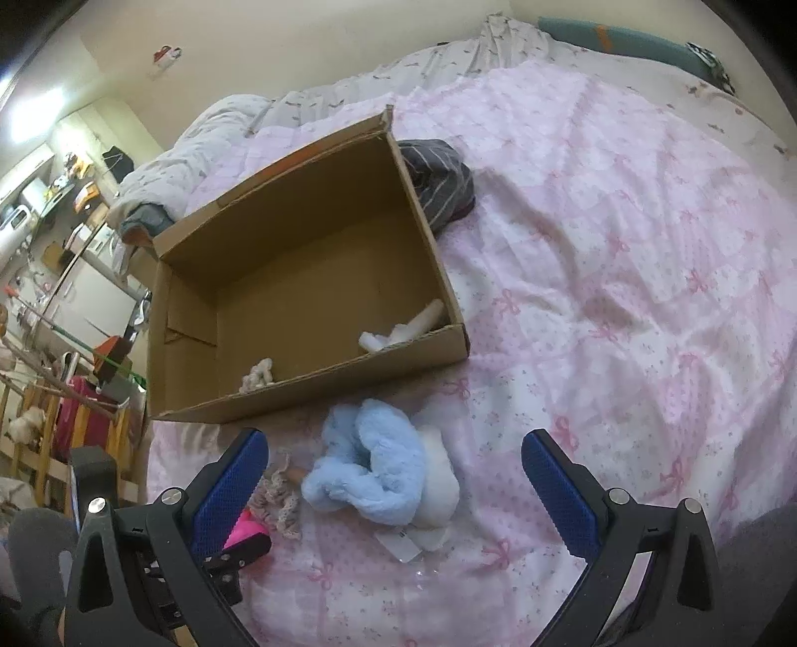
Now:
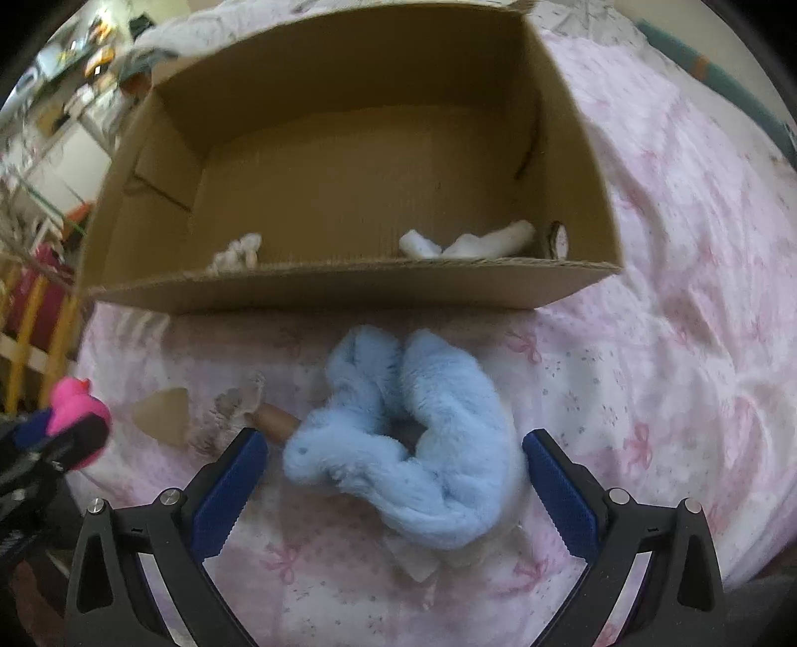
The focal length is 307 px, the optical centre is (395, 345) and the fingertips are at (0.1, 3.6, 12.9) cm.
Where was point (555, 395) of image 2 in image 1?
[481, 417]
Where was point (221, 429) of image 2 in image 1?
[267, 488]
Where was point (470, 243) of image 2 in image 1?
[401, 331]
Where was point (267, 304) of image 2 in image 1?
[283, 404]
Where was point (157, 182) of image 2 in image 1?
[186, 330]
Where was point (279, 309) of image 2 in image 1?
[293, 406]
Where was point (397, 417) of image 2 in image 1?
[364, 453]
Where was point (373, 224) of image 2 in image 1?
[343, 332]
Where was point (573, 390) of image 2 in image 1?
[494, 409]
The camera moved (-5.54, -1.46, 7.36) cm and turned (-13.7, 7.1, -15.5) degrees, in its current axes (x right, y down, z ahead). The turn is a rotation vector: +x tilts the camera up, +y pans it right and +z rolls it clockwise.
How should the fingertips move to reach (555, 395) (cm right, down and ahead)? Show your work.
In image 1: (481, 417)
Lens distortion: too large to triangulate
Estimated depth ≈ 13.8 cm
Right of the camera ≈ 8.0 cm
Down from the camera ≈ 2.5 cm
Offset = (right, down, depth) - fingertips = (8.0, 2.5, 13.8) - (0.1, 3.6, 12.9) = (7.9, -1.1, 0.9) cm
Would the fingertips close on that exact spot? no
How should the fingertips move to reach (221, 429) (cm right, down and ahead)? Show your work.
In image 1: (267, 488)
Lens distortion: too large to triangulate
Estimated depth ≈ 14.1 cm
Right of the camera ≈ -9.3 cm
Down from the camera ≈ 4.5 cm
Offset = (right, down, depth) - fingertips = (-9.3, 4.5, 14.1) - (0.1, 3.6, 12.9) = (-9.4, 0.9, 1.2) cm
Would the fingertips close on that exact spot? no
